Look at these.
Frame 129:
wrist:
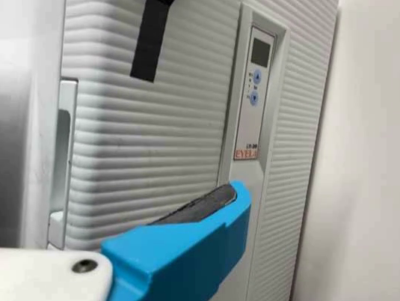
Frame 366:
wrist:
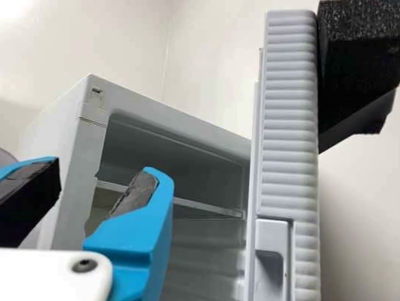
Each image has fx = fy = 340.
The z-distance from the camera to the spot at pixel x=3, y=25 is 0.611 meters.
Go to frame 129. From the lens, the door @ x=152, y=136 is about 0.222 meters away.
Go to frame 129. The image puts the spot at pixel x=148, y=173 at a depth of 0.225 meters.
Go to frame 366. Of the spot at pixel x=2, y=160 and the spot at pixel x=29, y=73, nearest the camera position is the spot at pixel x=2, y=160.
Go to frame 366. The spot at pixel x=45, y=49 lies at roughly 0.643 meters from the camera.
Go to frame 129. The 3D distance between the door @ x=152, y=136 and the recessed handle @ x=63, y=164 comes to 0.059 meters.
